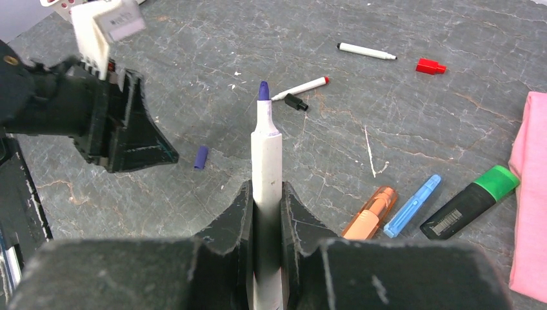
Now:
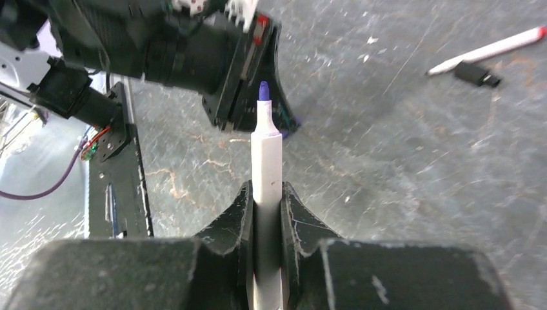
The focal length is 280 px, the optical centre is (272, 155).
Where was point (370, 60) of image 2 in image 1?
[236, 88]
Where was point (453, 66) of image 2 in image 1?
[284, 96]
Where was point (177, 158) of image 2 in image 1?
[74, 169]
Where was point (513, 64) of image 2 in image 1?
[314, 97]
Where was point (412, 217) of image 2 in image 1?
hidden
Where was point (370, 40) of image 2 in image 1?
[236, 73]
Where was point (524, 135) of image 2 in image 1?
[318, 139]
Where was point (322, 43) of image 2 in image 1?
[202, 72]
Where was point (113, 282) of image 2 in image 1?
on the gripper
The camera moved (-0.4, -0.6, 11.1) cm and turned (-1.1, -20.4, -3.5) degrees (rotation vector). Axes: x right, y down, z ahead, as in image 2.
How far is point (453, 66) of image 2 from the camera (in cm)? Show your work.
Same point in image 1: (284, 96)
Lens distortion: small
Corrected for the turn = (284, 96) rotated by (1.1, 20.4, 3.5) degrees = (395, 89)
Parallax in x = 395 - 453 = -58 px
Pixels from centre = 395 - 272 = 123 px
Depth = (focal length × move right - pixels from centre × move ahead) / parallax = (280 × (-0.4) - 123 × 11.1) / (-58) = (-112 - 1365.3) / (-58) = -1477.3 / (-58) = 25.5 cm
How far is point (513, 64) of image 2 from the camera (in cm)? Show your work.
Same point in image 1: (314, 97)
Lens distortion: small
Corrected for the turn = (314, 97) rotated by (1.1, 20.4, 3.5) degrees = (432, 90)
Parallax in x = 432 - 513 = -81 px
Pixels from centre = 432 - 272 = 160 px
Depth = (focal length × move right - pixels from centre × move ahead) / parallax = (280 × (-0.4) - 160 × 11.1) / (-81) = (-112 - 1776) / (-81) = -1888 / (-81) = 23.3 cm
